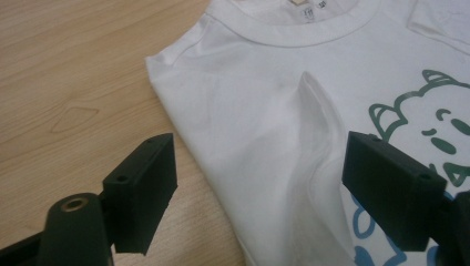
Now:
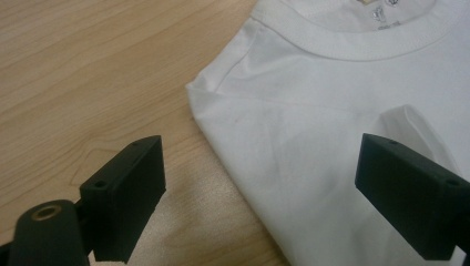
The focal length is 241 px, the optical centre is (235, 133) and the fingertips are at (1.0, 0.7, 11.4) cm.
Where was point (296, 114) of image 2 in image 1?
[231, 83]
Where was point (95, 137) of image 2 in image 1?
[74, 99]
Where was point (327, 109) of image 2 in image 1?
[256, 80]
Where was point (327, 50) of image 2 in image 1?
[262, 38]
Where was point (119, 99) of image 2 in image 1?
[96, 71]
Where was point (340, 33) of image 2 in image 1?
[274, 26]
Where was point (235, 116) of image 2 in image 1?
[183, 83]
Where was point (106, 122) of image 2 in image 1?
[85, 88]
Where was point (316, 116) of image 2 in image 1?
[246, 85]
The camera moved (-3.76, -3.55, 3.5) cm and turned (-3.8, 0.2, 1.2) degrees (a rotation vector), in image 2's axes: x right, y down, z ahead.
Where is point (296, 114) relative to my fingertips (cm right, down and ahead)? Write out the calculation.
In image 1: (231, 83)
Lens distortion: small
Without the rotation = (231, 83) rotated by (3.8, -0.2, -1.2) degrees = (229, 66)
Parallax in x = 229 - 296 = -67 px
Pixels from centre = 229 - 235 = -6 px
Depth = (focal length * move right - pixels from centre * move ahead) / parallax = (241 * (-3.76) - (-6) * 3.5) / (-67) = (-906.16 - (-21)) / (-67) = -885.16 / (-67) = 13.2 cm
Right of the camera = (x - centre x) * depth / focal length = (296 - 235) * 13.2 / 241 = 3.3 cm
Down from the camera = (y - centre y) * depth / focal length = (114 - 133) * 13.2 / 241 = -1.0 cm
Offset = (right, down, depth) - fingertips = (3.3, -1.0, 13.2) - (1.0, 0.7, 11.4) = (2.3, -1.7, 1.8) cm
Between the fingers? no
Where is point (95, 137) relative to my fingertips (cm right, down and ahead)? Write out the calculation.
In image 1: (74, 99)
Lens distortion: small
Without the rotation = (74, 99) rotated by (3.8, -0.2, -1.2) degrees = (70, 86)
Parallax in y = 86 - 137 = -51 px
Pixels from centre = 86 - 133 = -47 px
Depth = (focal length * move down - pixels from centre * move ahead) / parallax = (241 * (-3.55) - (-47) * 3.5) / (-51) = (-855.55 - (-164.5)) / (-51) = -691.05 / (-51) = 13.5 cm
Right of the camera = (x - centre x) * depth / focal length = (95 - 235) * 13.5 / 241 = -7.8 cm
Down from the camera = (y - centre y) * depth / focal length = (137 - 133) * 13.5 / 241 = 0.2 cm
Offset = (right, down, depth) - fingertips = (-7.8, 0.2, 13.5) - (1.0, 0.7, 11.4) = (-8.8, -0.5, 2.1) cm
Between the fingers? no
